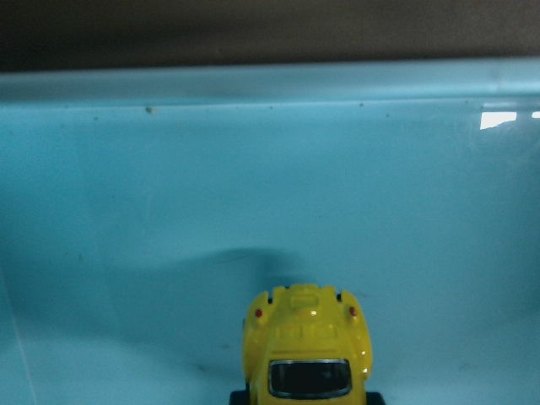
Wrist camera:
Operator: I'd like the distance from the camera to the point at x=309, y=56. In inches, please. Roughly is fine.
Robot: about 6 inches
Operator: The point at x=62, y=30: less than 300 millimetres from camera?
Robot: yes
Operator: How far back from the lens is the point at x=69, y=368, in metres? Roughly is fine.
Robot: about 0.20 metres
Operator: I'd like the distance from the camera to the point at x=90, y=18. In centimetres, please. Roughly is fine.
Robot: about 15 centimetres
